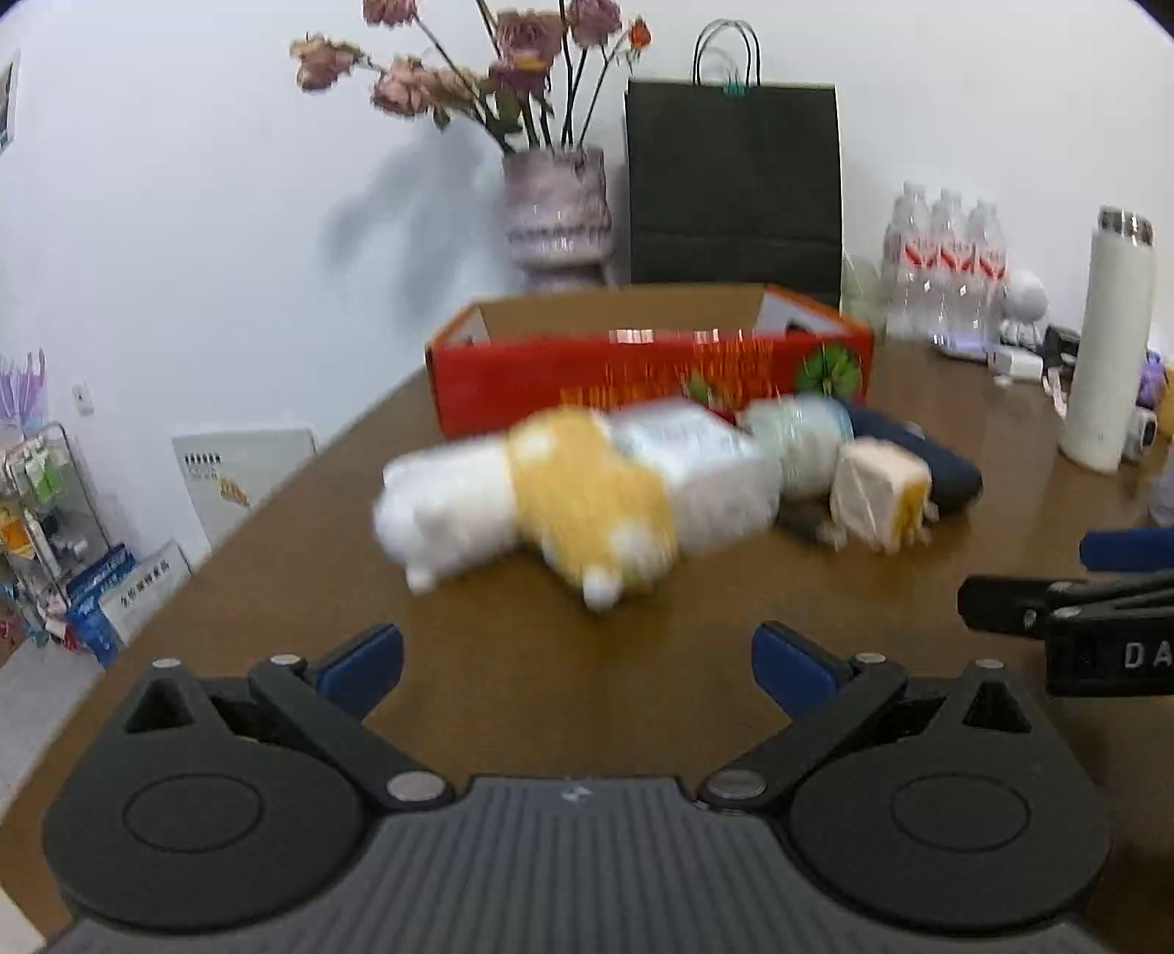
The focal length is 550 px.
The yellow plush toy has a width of 5.1 centimetres.
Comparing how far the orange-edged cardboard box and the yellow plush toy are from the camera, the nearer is the yellow plush toy.
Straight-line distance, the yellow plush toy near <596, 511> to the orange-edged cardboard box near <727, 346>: 20.0 centimetres.
